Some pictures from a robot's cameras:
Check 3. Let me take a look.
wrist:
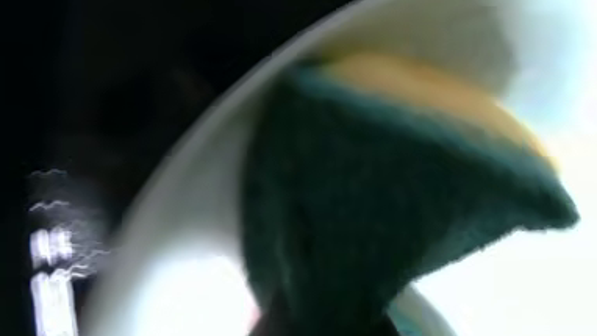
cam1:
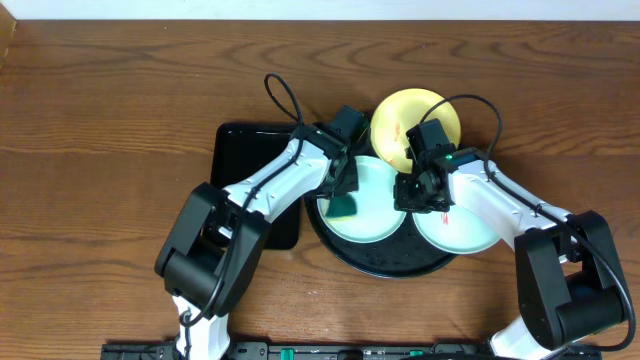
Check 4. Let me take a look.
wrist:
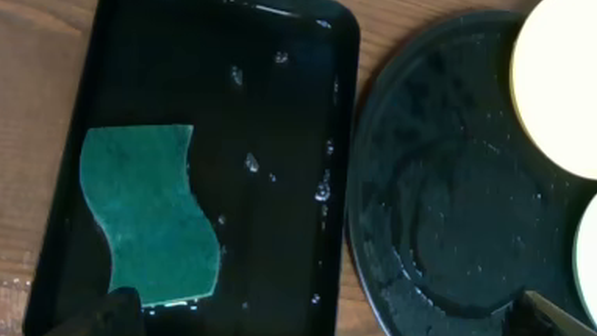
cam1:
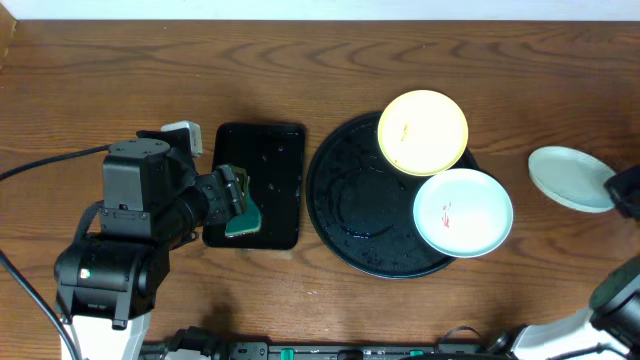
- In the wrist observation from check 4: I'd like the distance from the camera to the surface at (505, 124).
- It's roughly 457 mm from the lens.
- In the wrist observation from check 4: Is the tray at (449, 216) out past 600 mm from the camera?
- no
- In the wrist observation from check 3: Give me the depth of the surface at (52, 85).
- Maybe 89 mm.
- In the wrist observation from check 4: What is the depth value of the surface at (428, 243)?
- The surface at (428, 243) sits about 415 mm away.
